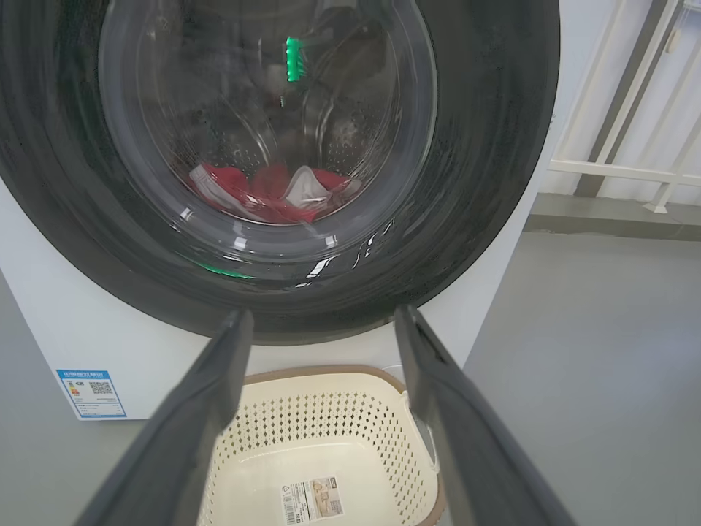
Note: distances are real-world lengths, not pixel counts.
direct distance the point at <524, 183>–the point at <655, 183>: 133cm
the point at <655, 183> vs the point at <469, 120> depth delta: 96cm
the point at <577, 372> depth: 71cm
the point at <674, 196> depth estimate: 129cm
